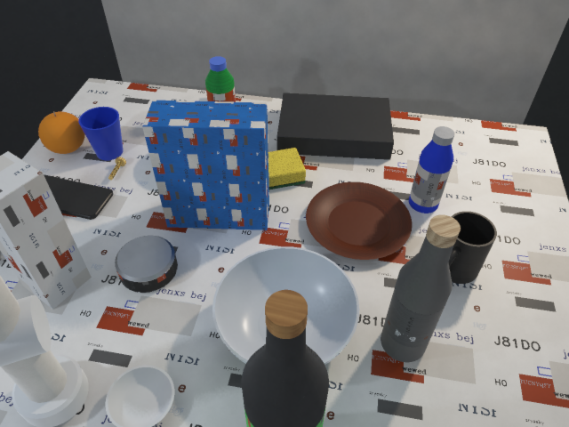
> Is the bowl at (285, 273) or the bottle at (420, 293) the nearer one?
The bottle.
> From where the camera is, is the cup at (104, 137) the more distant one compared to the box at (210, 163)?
Yes.
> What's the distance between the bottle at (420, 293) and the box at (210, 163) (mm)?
About 336 mm.
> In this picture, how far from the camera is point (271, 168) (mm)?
About 854 mm.
